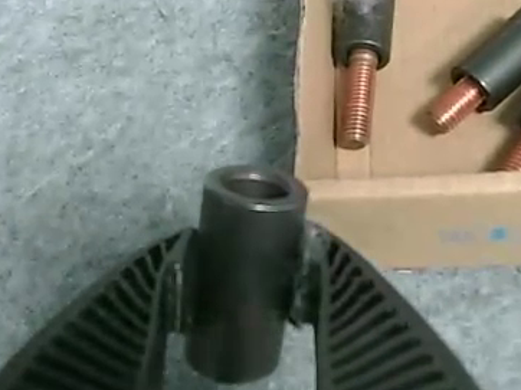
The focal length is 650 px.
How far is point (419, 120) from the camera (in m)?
0.203
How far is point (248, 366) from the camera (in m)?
0.121
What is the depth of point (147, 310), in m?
0.101
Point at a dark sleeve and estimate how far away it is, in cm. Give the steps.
Position in the image: (245, 278)
Endpoints: (233, 381), (251, 166)
Size in pixels = sqrt((251 - 233)^2 + (381 - 166)^2) = 216 px
Real size ≈ 4.0 cm
Distance from the camera = focal length * real size / size in pixels = 650 * 4.0 / 216 = 12.0 cm
